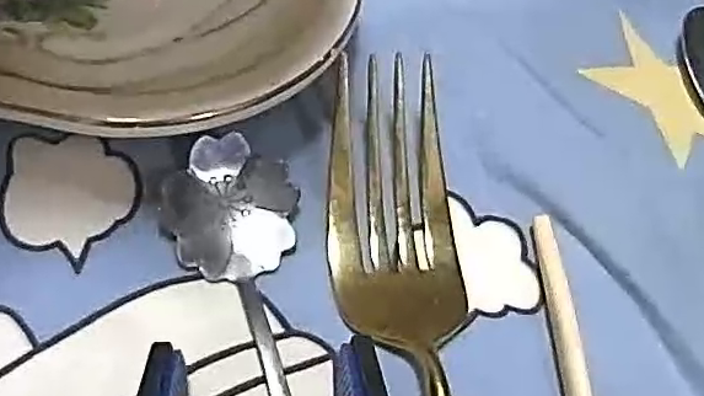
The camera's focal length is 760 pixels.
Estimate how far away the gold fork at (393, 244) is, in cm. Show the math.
True size ≈ 2.7 cm
Edges: (326, 256), (454, 234)
Size in pixels = √((454 - 326)² + (256 - 234)²) = 130 px
Depth = focal length · true size / size in pixels = 760 · 2.7 / 130 = 15.8 cm
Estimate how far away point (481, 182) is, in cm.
16.2
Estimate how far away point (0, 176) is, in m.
0.15
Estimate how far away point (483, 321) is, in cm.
14.2
